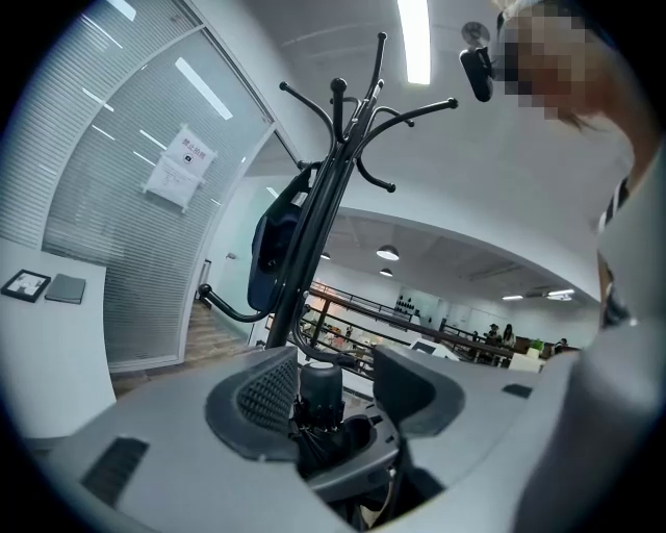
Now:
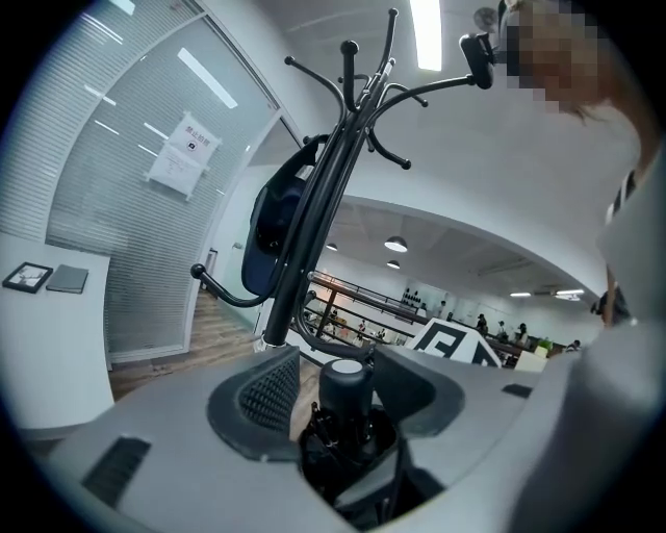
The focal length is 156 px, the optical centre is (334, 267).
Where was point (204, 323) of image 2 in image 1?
[198, 333]
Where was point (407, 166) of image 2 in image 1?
[392, 189]
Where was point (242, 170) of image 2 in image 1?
[238, 181]
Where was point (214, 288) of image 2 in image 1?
[219, 305]
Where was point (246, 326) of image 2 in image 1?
[240, 336]
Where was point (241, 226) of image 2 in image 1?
[235, 236]
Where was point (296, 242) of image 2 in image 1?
[292, 265]
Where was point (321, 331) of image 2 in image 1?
[315, 341]
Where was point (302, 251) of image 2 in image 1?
[299, 271]
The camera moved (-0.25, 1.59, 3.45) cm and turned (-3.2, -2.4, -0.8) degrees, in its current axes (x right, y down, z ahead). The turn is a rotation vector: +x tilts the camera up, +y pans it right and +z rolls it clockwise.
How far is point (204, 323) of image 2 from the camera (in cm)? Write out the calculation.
Match in image 1: (198, 333)
Lens distortion: too large to triangulate
Depth ≈ 151.1 cm
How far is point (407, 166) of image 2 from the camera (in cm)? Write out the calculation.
Match in image 1: (392, 189)
Lens distortion: too large to triangulate
Depth ≈ 27.3 cm
